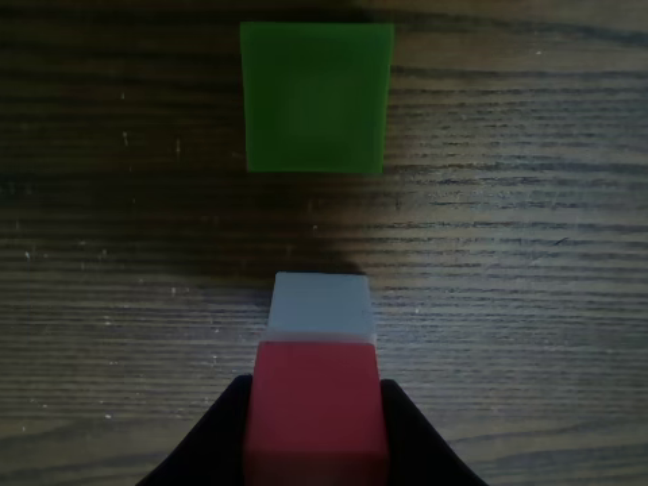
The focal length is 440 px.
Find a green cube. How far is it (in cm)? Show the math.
Location: (316, 65)
Endpoints: (245, 97), (386, 97)
Span in the image = 386 - 245 = 141 px
Physical span ≈ 2.6 cm
Distance = focal length * physical span / span in the image = 440 * 2.6 / 141 = 8.1 cm
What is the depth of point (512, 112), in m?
0.104
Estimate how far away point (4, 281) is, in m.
0.127
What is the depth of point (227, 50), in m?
0.098
